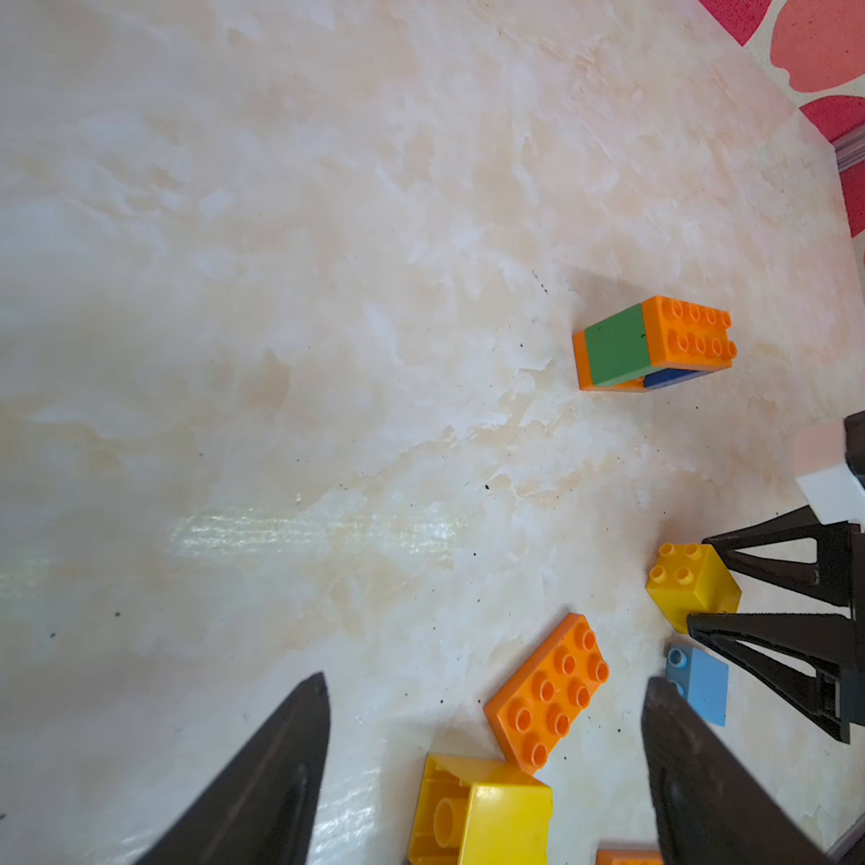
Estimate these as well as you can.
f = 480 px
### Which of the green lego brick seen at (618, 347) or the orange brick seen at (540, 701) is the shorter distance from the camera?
orange brick

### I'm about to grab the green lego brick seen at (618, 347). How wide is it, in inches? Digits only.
1.3

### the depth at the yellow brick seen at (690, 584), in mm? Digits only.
263

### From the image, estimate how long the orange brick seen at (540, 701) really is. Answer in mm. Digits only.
63

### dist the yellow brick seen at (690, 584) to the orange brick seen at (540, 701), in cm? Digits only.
10.7

